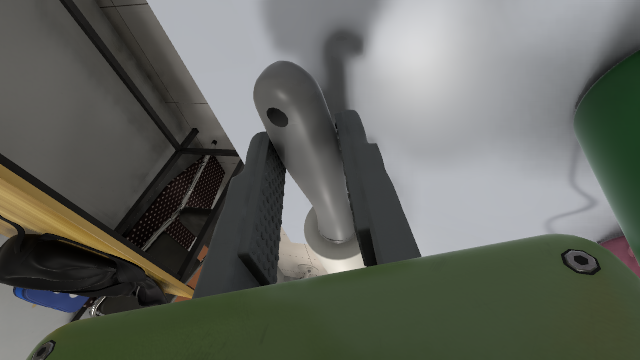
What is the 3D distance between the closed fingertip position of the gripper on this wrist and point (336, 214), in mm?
52

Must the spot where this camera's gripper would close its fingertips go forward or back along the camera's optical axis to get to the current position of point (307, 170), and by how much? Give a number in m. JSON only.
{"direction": "back", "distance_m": 0.023}

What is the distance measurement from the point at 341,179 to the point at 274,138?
40 millimetres

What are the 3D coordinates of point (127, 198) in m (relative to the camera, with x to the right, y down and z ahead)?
(-0.804, 0.077, 1.125)

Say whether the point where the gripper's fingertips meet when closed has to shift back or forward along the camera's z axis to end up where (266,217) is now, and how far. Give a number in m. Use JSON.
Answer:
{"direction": "back", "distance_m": 0.051}

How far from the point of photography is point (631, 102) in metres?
0.110

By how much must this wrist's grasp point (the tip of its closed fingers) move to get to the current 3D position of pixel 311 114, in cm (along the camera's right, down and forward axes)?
(0.3, 0.4, -4.6)

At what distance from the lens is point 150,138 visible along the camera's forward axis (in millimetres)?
1212

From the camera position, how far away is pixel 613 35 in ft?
0.382

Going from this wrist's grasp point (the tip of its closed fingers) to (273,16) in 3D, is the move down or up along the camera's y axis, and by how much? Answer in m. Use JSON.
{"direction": "up", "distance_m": 0.058}

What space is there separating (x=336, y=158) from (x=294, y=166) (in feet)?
0.064

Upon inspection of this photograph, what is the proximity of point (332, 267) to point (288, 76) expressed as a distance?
13.9 cm

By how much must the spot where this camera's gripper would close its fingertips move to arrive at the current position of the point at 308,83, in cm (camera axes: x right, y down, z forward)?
(0.2, -0.6, -5.0)

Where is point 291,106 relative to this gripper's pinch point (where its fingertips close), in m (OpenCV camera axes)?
(-0.004, 0.002, -0.050)

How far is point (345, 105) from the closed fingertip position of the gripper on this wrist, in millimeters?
43

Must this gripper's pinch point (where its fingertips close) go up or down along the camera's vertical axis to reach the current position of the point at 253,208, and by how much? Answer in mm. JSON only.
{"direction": "down", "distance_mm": 37}

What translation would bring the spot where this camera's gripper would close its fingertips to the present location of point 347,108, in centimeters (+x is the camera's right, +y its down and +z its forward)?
(2.4, -1.9, 3.2)

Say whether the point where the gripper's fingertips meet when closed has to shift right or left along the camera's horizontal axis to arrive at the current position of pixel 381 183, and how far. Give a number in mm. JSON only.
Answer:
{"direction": "right", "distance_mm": 25}

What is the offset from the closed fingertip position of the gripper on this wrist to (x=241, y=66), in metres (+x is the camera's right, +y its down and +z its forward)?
(-0.043, -0.043, 0.025)

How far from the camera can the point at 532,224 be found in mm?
224
